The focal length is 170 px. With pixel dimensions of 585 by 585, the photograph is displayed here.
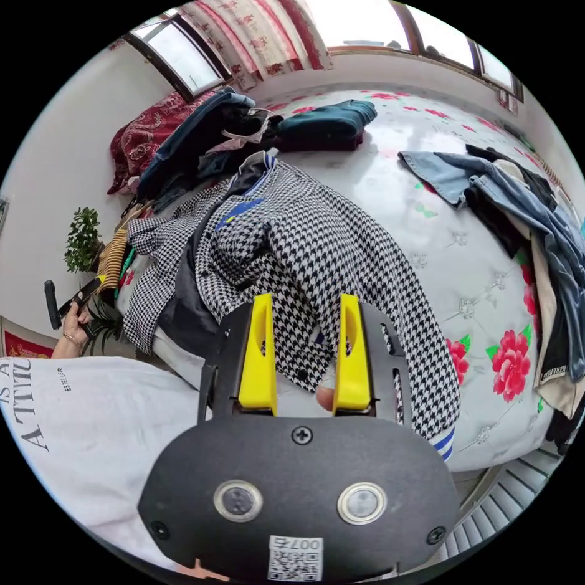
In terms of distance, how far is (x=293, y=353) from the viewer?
202 millimetres

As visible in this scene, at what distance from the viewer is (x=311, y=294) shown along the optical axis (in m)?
0.184

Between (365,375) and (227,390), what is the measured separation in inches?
2.26

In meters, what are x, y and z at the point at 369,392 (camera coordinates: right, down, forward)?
(0.030, 0.039, 0.058)

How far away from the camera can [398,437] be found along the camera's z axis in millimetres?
37

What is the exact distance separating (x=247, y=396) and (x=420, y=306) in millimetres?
215

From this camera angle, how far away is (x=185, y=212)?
1.443ft

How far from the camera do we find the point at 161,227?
0.397m

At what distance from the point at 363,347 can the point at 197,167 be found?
0.838m

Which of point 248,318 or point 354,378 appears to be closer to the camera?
point 354,378

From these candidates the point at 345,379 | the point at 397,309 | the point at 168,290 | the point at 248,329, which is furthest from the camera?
the point at 168,290

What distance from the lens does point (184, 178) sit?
0.585 m

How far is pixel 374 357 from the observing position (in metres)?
0.071

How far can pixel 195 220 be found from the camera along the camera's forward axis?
40.3cm

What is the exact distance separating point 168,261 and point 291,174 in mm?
345

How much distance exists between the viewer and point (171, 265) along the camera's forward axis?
351mm

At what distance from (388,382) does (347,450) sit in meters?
0.035

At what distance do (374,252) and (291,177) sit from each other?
0.239 metres

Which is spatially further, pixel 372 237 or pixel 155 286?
pixel 155 286

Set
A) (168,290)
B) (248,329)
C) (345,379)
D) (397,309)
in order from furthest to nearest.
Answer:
(168,290), (397,309), (248,329), (345,379)

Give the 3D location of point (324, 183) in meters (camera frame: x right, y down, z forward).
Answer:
(0.068, -0.235, 0.333)

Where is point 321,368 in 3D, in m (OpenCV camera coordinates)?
(0.035, 0.090, 0.194)

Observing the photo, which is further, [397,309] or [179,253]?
[179,253]
